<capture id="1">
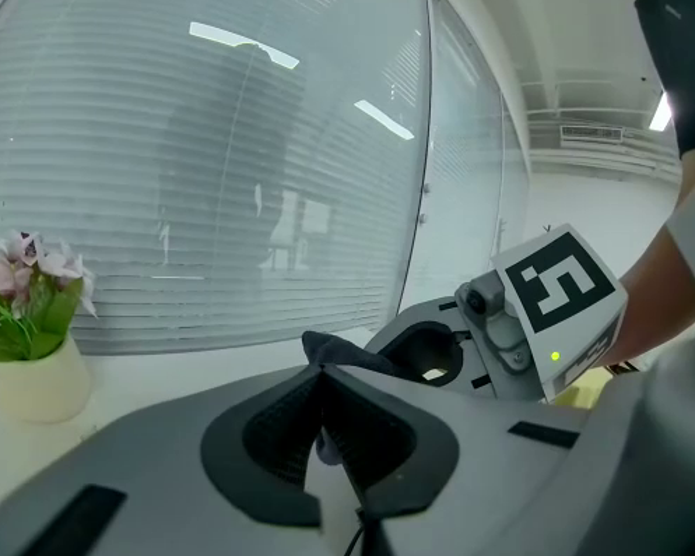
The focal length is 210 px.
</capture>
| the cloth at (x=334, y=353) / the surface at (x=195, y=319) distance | 295 mm |
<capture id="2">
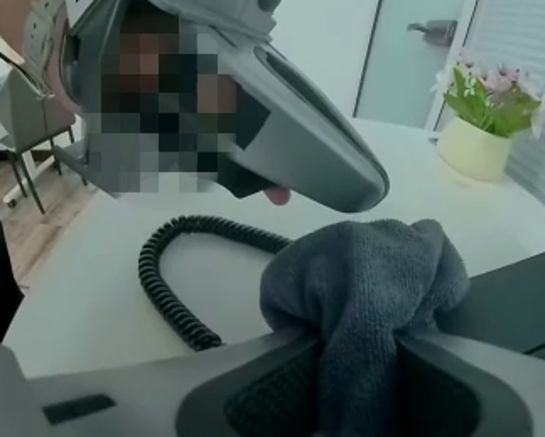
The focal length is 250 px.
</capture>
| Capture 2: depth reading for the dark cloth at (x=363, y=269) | 92 mm |
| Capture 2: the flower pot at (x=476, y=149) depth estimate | 296 mm |
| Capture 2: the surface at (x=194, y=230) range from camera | 205 mm |
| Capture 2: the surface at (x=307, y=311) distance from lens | 103 mm |
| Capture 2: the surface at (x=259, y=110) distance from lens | 88 mm |
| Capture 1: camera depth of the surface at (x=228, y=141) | 261 mm |
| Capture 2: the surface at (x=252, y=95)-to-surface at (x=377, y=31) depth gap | 1019 mm |
